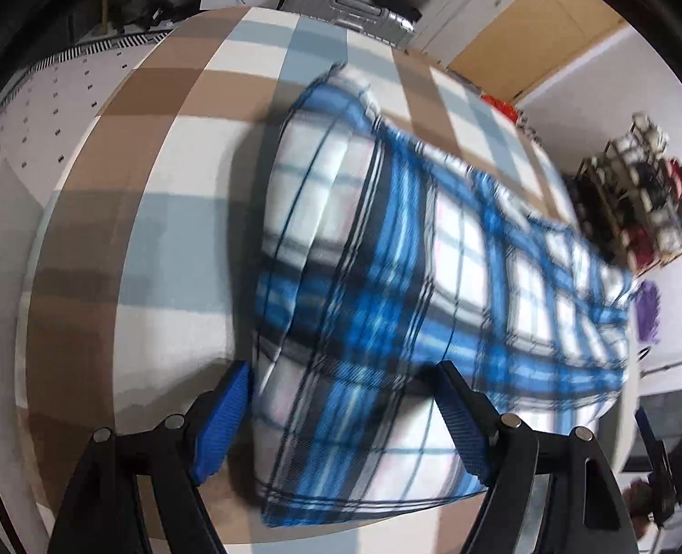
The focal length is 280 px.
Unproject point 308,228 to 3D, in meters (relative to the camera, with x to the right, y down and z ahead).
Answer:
(-0.013, -0.020, 0.114)

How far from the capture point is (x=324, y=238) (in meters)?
0.117

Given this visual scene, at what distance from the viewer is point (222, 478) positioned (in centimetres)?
9.6

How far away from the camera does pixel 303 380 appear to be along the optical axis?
0.103 metres

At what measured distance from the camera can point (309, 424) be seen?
0.325ft

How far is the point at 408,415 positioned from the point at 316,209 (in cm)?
10.0

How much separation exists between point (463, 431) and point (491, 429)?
15 mm

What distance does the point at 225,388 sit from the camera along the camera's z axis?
8.8 centimetres

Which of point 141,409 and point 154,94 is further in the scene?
point 154,94

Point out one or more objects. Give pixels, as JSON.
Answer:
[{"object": "shoe rack", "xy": [641, 201]}]

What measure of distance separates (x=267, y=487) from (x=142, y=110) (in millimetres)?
234

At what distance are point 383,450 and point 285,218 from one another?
111 millimetres

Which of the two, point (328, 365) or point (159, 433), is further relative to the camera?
point (328, 365)

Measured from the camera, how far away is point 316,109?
126 millimetres

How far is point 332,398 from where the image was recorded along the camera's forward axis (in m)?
0.105

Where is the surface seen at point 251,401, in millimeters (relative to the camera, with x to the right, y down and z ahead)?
(-38, 53, 106)

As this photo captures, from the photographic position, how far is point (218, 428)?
0.239 feet
